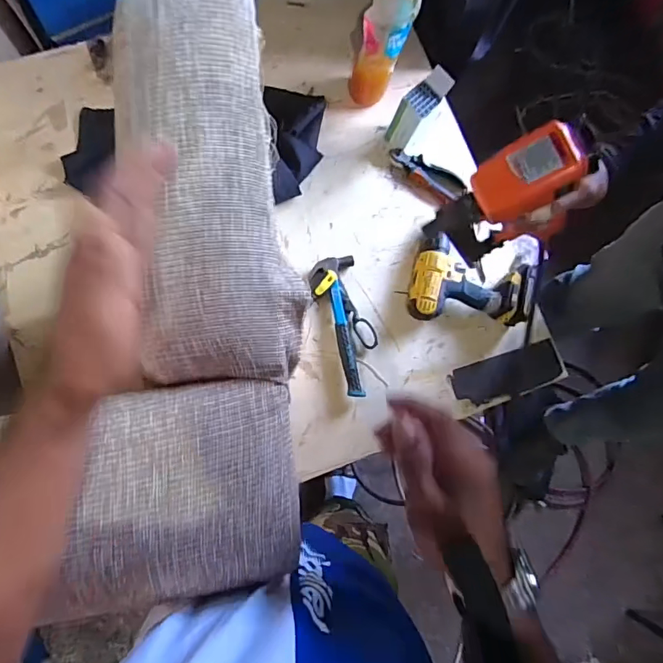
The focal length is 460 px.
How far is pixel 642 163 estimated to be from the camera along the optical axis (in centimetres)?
88.3

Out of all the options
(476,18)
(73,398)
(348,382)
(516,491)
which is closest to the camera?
(73,398)

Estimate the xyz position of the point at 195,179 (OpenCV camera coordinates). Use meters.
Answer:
(-0.112, -0.123, 0.372)

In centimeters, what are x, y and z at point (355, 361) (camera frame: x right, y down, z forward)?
(3.9, 5.7, 83.3)

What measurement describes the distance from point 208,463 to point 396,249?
0.669m

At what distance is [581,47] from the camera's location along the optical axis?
1.643 m

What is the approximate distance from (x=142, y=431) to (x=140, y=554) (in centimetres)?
9.6

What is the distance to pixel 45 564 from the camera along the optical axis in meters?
0.270

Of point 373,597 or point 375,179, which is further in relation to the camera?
point 375,179

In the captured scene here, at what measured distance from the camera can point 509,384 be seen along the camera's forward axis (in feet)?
2.922

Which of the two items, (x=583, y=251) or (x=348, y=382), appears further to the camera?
(x=583, y=251)

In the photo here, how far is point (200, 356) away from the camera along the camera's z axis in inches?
14.21

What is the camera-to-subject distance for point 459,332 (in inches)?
35.37

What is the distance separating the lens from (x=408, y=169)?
3.123ft

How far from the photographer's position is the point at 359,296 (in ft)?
2.944

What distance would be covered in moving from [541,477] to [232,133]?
127.4 cm

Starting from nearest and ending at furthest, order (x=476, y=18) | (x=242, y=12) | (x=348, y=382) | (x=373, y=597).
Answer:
(x=242, y=12)
(x=373, y=597)
(x=348, y=382)
(x=476, y=18)

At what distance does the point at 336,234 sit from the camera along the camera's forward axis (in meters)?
0.918

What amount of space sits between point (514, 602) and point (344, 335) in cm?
56.4

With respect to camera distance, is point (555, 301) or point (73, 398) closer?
point (73, 398)

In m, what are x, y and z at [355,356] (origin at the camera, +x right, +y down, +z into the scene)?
(0.039, 0.048, 0.839)

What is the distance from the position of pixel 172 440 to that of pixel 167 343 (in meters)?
0.077

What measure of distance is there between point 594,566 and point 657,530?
0.185 m
